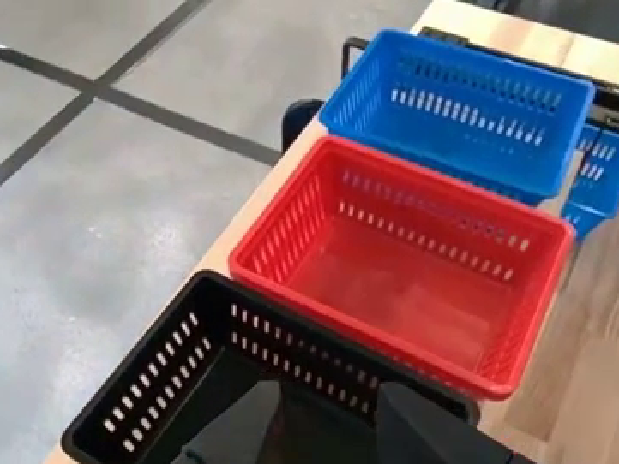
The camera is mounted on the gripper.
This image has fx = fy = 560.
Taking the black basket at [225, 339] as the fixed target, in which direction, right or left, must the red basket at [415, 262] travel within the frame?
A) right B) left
B

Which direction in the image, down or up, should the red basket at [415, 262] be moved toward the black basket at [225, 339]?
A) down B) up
A

